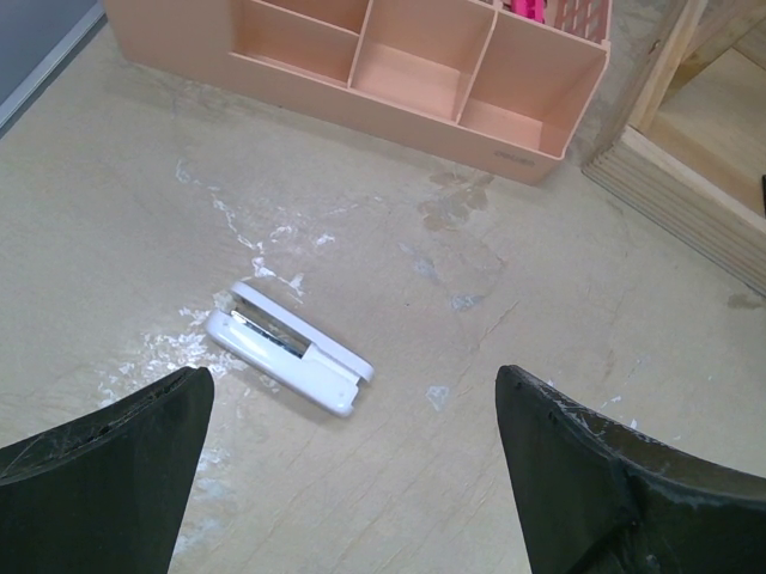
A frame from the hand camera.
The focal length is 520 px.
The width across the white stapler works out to 37 millimetres.
